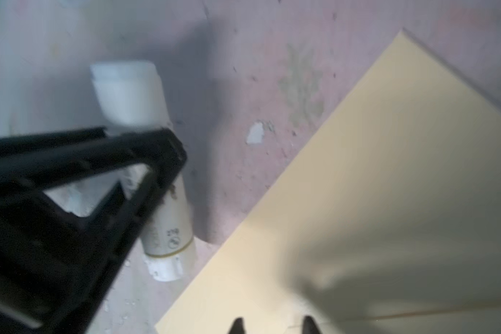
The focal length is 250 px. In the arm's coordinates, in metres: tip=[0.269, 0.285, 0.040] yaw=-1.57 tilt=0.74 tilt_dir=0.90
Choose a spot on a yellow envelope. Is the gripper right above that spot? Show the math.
Yellow envelope: pixel (406, 188)
Where the gripper would land: (299, 303)
Gap right in the picture ≈ 0.044 m
Gap up in the picture ≈ 0.051 m
Picture right, in the arm's axes = (cos(yaw), sin(yaw)) = (cos(-1.57), sin(-1.57)) = (0.001, -1.000)
Picture up, in the arm's axes = (-sin(yaw), cos(yaw)) = (1.000, 0.001)
Move = gap right × picture right + gap up × picture up = 0.044 × (0.001, -1.000) + 0.051 × (1.000, 0.001) = (0.051, -0.044) m
Goal = tip + move = (0.269, 0.285) + (0.051, -0.044) = (0.320, 0.241) m
Distance to move = √(0.051² + (-0.044)²) = 0.067 m
Lined up (within 0.02 m)? 0.067 ≥ 0.02, so no
